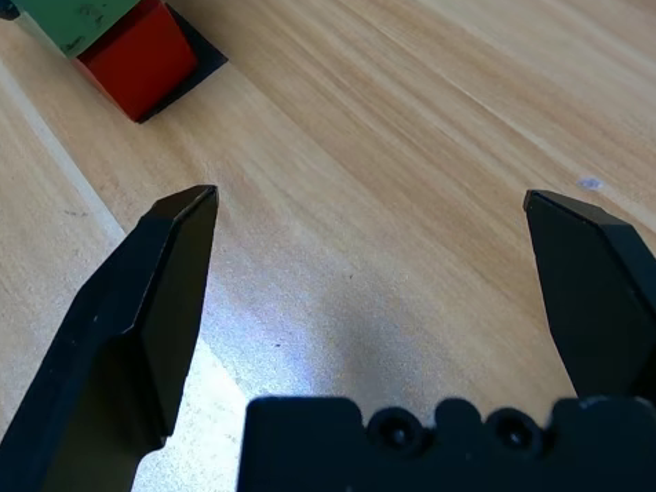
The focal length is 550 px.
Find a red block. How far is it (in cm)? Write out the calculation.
Location: (138, 57)
Opposite edges: (107, 91), (178, 24)
Size in pixels = √((178 - 107)² + (91 - 24)²) = 98 px
Physical size ≈ 4.1 cm
Depth = focal length × physical size / size in pixels = 550 × 4.1 / 98 = 23.0 cm
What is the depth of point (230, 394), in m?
0.183
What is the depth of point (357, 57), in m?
0.243
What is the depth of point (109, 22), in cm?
20.3
